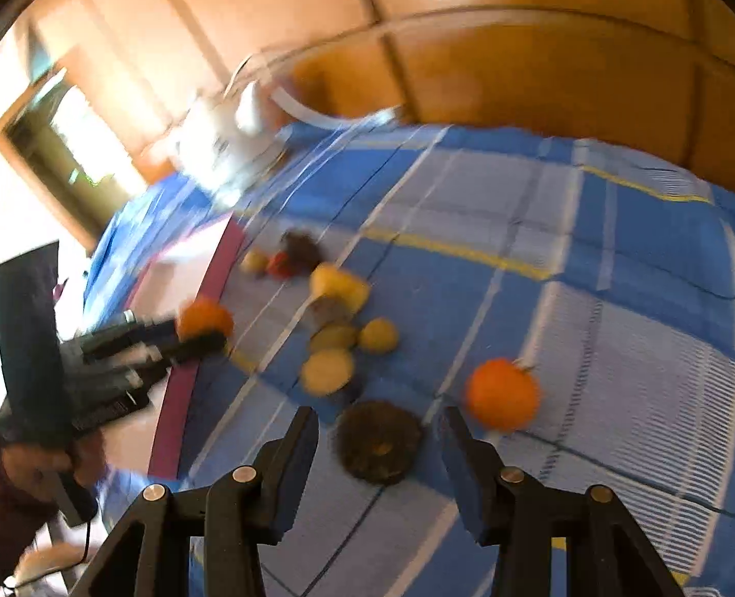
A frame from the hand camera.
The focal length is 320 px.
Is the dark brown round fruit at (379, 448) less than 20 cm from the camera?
Yes.
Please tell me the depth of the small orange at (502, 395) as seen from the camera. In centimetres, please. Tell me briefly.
It's about 13.6 cm away.
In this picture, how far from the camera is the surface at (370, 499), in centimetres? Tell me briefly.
Its depth is about 15.2 cm.
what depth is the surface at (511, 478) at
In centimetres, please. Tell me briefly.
Maybe 6.9 cm.
